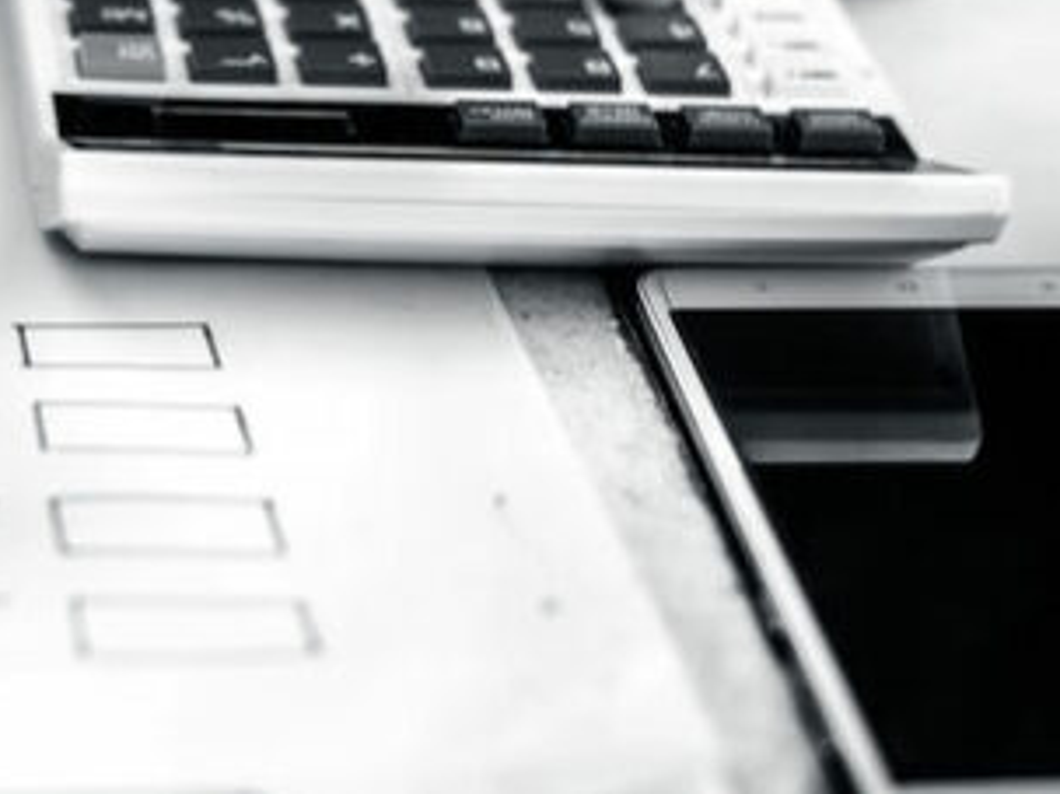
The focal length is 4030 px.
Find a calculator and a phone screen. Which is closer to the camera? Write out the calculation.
Calculator: pixel (460, 103), depth ≈ 49.3 cm
Phone screen: pixel (1051, 547), depth ≈ 43.7 cm
Compare the depths: 43.7 < 49.3
Closer to the camera: phone screen
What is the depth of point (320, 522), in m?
0.430
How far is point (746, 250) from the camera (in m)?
0.486
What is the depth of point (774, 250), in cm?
48.6
